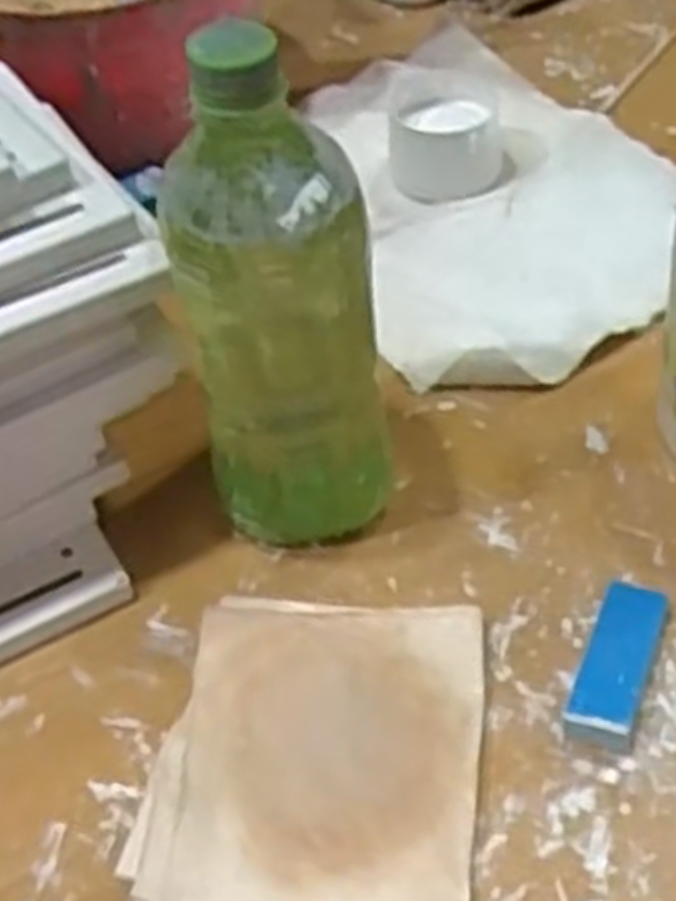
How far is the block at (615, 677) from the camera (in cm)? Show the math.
Edge pixels: (638, 586), (593, 743)
True span ≈ 6.3 cm
Span in pixels = √((638 - 593)² + (743 - 586)²) = 163 px
Focal length ≈ 1270 px
Depth = focal length · true span / span in pixels = 1270 · 6.3 / 163 = 49.1 cm
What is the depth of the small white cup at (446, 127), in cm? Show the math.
Edge pixels: (442, 69), (442, 203)
True span ≈ 7.6 cm
Span in pixels = 203 - 69 = 134 px
Depth = focal length · true span / span in pixels = 1270 · 7.6 / 134 = 72.0 cm
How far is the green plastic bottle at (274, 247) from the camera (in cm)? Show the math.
Edge pixels: (220, 19), (331, 538)
True span ≈ 20.3 cm
Span in pixels = √((331 - 220)² + (538 - 19)²) = 531 px
Depth = focal length · true span / span in pixels = 1270 · 20.3 / 531 = 48.6 cm
